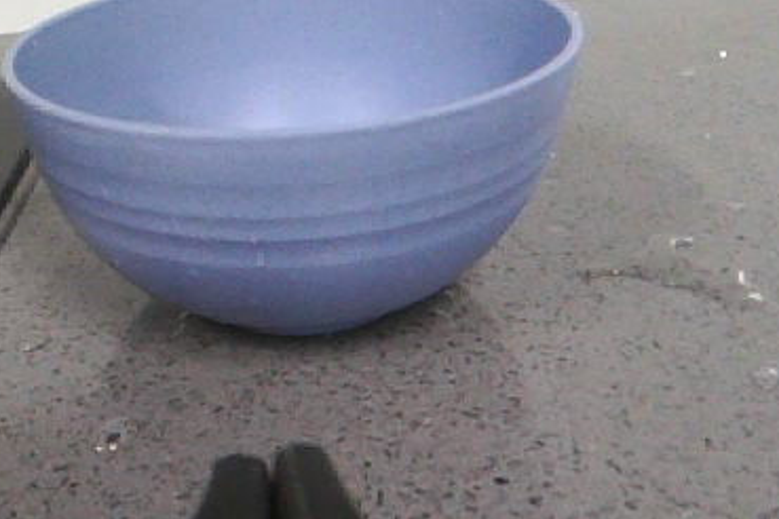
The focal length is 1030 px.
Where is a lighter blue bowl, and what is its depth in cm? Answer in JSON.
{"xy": [292, 150], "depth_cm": 21.0}
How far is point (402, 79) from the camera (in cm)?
34.9
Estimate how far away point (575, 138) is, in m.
0.390
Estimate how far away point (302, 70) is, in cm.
35.7
